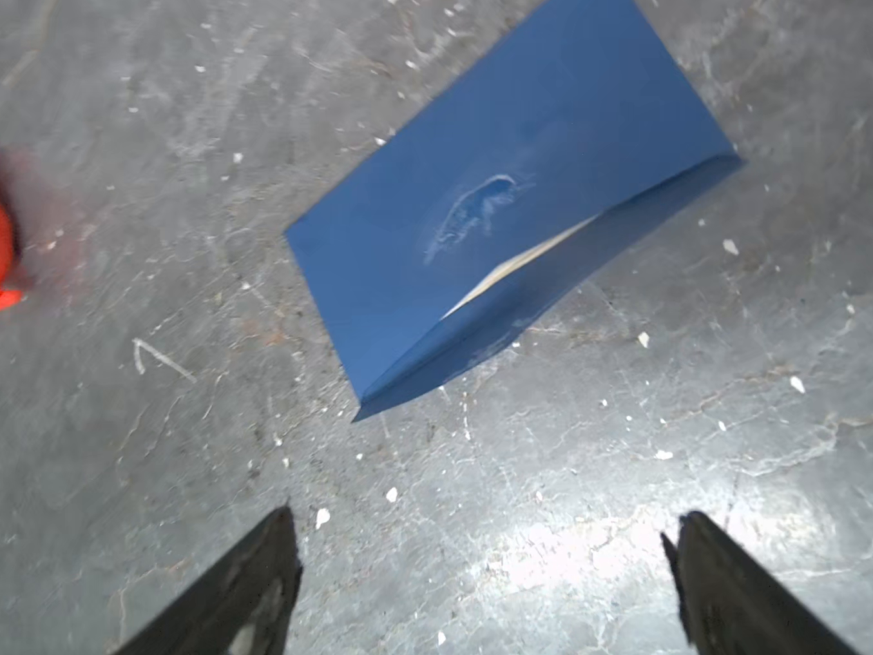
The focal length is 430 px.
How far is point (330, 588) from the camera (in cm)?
25.2
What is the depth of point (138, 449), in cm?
31.6
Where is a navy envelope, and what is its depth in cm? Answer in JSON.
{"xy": [573, 140], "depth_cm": 20.3}
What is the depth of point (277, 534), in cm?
8.5
